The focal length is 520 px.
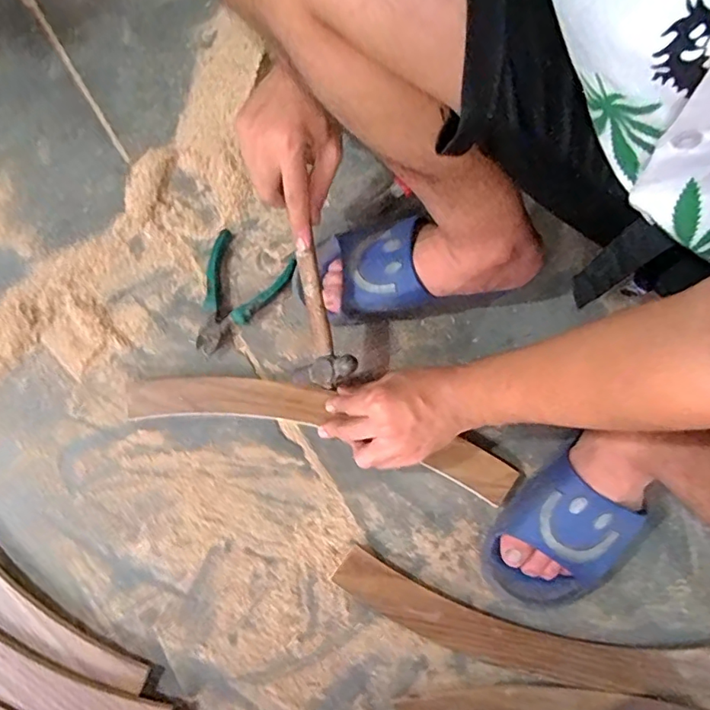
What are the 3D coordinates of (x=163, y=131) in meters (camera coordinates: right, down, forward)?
(-0.250, -0.286, 0.704)

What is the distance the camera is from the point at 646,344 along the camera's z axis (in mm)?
316

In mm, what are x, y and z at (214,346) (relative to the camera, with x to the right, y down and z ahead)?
(-164, -7, 607)

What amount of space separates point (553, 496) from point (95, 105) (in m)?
0.73

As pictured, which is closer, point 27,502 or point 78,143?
point 27,502

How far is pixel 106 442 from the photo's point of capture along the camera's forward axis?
22.82 inches

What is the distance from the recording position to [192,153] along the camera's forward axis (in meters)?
0.69

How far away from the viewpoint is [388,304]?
0.58m

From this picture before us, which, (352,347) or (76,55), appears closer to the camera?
(352,347)

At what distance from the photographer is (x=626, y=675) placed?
508mm

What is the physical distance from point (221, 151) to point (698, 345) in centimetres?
59.4

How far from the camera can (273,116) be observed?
1.639ft

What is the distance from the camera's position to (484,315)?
632mm

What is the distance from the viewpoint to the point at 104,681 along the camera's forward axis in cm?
49.2

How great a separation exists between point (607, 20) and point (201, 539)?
0.54 meters

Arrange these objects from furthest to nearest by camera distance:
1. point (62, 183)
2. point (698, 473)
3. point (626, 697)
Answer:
point (62, 183) > point (626, 697) > point (698, 473)

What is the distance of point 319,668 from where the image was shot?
517 millimetres

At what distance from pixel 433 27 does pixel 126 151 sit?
1.794 ft

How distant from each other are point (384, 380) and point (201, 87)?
47.9cm

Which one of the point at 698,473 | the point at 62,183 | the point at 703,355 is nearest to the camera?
the point at 703,355

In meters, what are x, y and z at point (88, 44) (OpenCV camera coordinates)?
(-0.360, -0.413, 0.741)

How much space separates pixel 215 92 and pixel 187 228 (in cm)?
19.5
